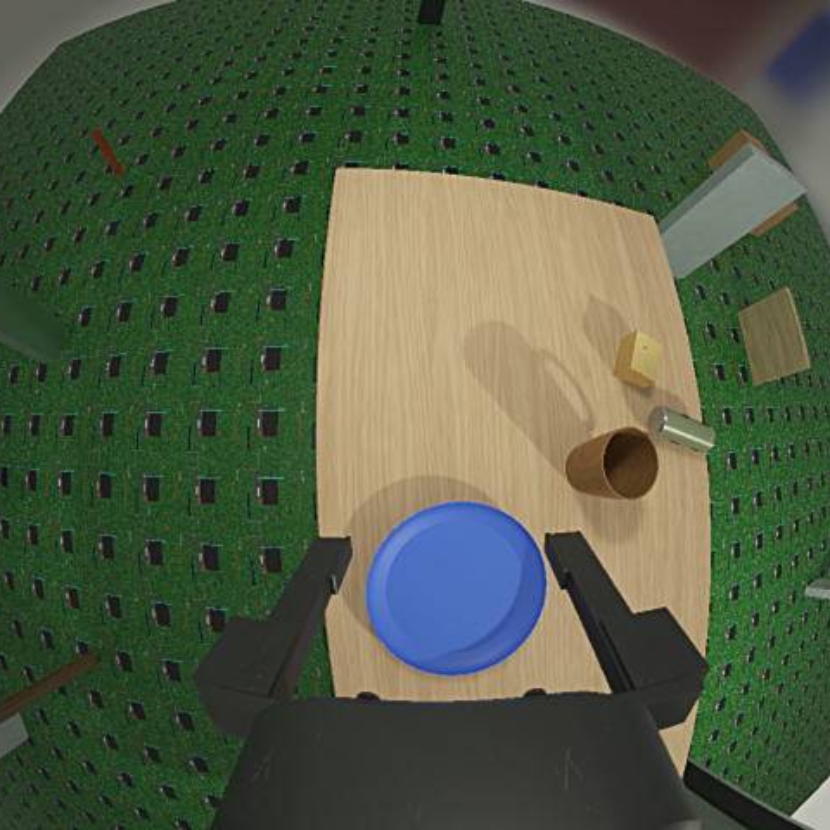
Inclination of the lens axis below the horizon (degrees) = 77
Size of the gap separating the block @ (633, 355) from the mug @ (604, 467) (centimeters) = 10.2
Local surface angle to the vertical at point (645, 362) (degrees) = 90
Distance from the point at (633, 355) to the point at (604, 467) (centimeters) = 18.7
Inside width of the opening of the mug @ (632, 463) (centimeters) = 9.3
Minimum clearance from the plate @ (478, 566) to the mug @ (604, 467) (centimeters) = 10.0
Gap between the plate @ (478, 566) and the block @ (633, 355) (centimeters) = 29.8
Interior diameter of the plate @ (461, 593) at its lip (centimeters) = 24.9
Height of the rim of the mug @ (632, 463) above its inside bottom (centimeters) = 11.3
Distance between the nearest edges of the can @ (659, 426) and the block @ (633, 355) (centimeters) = 3.9
